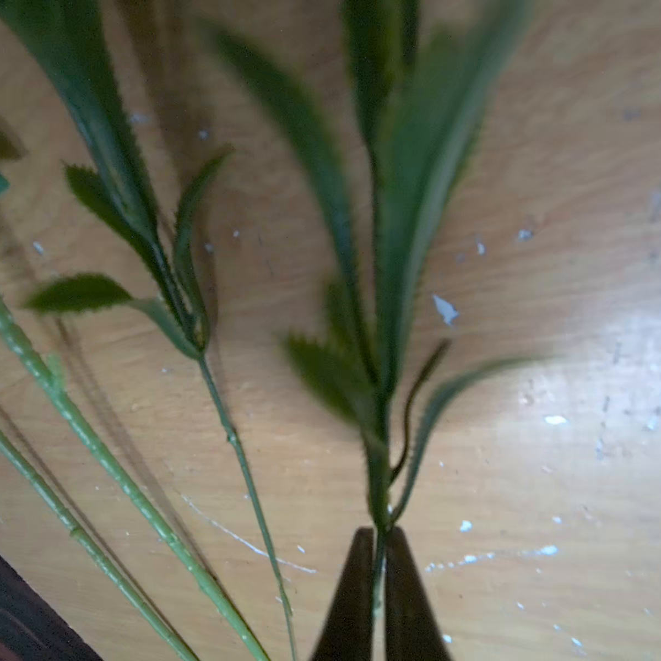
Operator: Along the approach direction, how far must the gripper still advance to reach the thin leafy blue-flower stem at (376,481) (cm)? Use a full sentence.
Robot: The forward distance from the fingertips along the tool axis to the thin leafy blue-flower stem at (376,481) is 2.0 cm.
